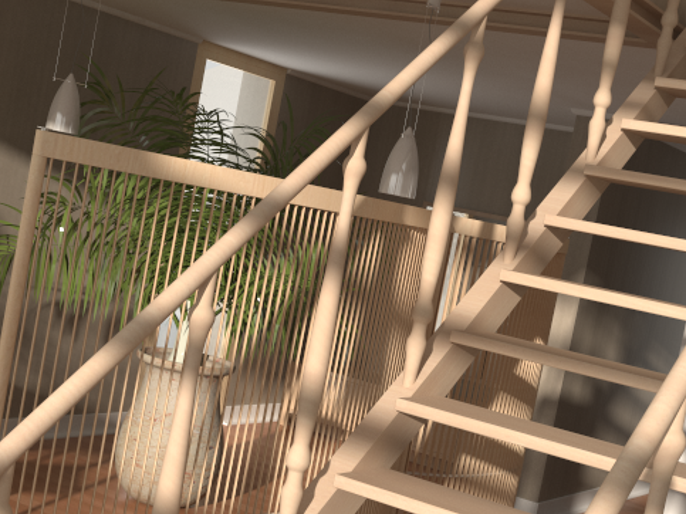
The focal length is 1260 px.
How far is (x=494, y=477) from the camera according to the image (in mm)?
3983

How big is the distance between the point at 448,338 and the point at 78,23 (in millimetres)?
4244

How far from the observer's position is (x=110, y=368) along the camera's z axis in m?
2.18

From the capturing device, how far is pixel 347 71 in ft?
25.5

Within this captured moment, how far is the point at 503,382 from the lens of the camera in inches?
154

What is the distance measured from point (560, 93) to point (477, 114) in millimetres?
2156

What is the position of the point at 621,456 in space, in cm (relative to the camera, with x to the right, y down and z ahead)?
(39, 28, 174)

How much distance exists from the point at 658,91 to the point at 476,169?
473cm

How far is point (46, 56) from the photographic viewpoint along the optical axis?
6691 millimetres

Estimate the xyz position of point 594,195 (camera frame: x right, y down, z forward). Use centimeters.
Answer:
(76, -19, 377)

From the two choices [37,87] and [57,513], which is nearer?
[57,513]

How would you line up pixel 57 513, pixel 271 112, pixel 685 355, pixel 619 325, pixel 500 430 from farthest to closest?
1. pixel 271 112
2. pixel 619 325
3. pixel 57 513
4. pixel 500 430
5. pixel 685 355

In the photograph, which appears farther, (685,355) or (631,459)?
(685,355)

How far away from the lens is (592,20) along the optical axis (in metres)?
4.73

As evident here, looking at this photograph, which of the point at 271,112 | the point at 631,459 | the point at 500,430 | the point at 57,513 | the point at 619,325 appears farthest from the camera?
the point at 271,112

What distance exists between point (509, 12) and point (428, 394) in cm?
226

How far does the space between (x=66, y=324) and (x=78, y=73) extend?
139cm

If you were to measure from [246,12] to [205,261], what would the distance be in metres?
3.84

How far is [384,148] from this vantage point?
920 centimetres

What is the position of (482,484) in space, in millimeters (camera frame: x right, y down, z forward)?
(438, 718, 3919)

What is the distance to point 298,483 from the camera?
8.98 ft

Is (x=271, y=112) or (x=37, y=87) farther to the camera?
(x=271, y=112)

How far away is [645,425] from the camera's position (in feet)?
5.84
